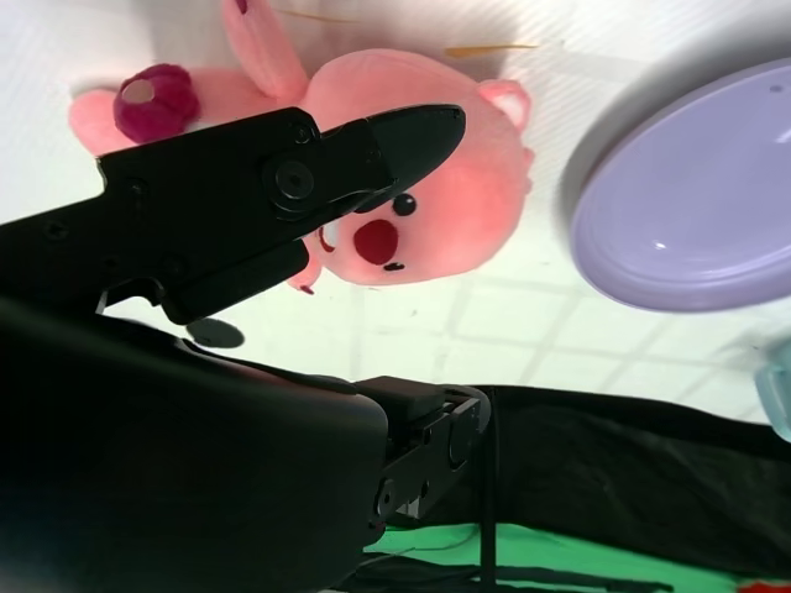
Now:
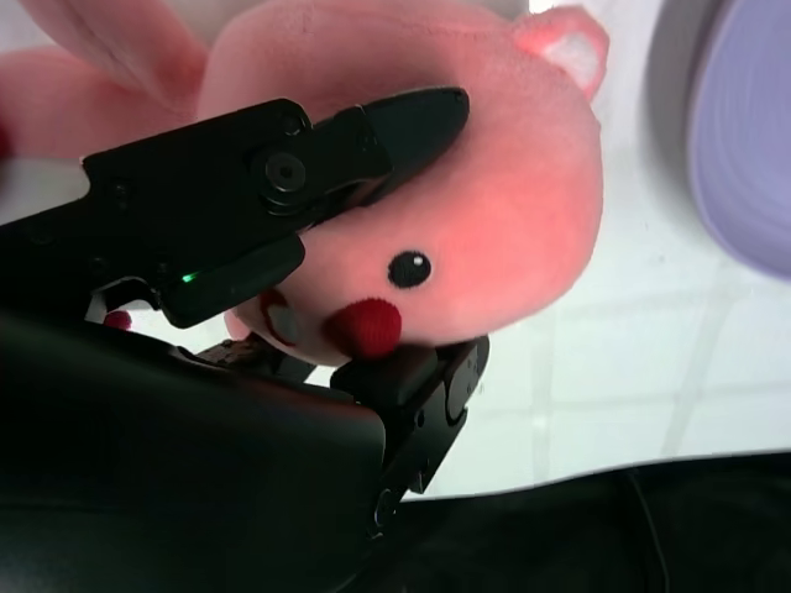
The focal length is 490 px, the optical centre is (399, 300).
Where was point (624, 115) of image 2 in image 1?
[548, 183]
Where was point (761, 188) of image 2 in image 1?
[610, 242]
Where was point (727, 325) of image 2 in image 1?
[576, 310]
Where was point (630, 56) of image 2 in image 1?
[559, 155]
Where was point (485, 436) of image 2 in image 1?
[406, 345]
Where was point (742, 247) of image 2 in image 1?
[591, 271]
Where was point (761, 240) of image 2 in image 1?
[603, 269]
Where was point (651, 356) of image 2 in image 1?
[527, 318]
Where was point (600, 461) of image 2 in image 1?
[477, 377]
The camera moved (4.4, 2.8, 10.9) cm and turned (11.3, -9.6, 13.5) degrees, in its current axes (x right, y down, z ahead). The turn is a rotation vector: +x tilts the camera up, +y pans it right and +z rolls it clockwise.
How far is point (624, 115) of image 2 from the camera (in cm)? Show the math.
In image 1: (548, 183)
Lens distortion: small
With the camera's turn undone = (548, 183) rotated by (-11.3, 9.6, -13.5) degrees = (614, 235)
Parallax in y = 235 - 115 = 120 px
Pixels from centre = 235 - 300 = -65 px
Depth = (focal length * move down - pixels from centre * move ahead) / parallax = (490 * 2.8 - (-65) * 10.9) / 120 = (1372 - (-708.5)) / 120 = 2080.5 / 120 = 17.3 cm
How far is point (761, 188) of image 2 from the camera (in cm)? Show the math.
In image 1: (610, 242)
Lens distortion: small
With the camera's turn undone = (610, 242) rotated by (-11.3, 9.6, -13.5) degrees = (701, 276)
Parallax in y = 276 - 188 = 88 px
Pixels from centre = 276 - 300 = -24 px
Depth = (focal length * move down - pixels from centre * move ahead) / parallax = (490 * 2.8 - (-24) * 10.9) / 88 = (1372 - (-261.6)) / 88 = 1633.6 / 88 = 18.6 cm
